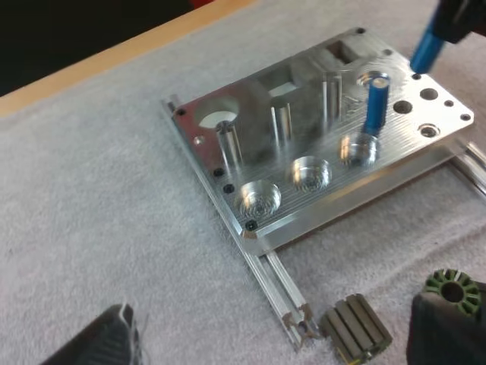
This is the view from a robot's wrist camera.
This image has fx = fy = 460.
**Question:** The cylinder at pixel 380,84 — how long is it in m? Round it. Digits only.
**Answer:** 0.05

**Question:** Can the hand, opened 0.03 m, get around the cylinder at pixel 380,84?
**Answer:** yes

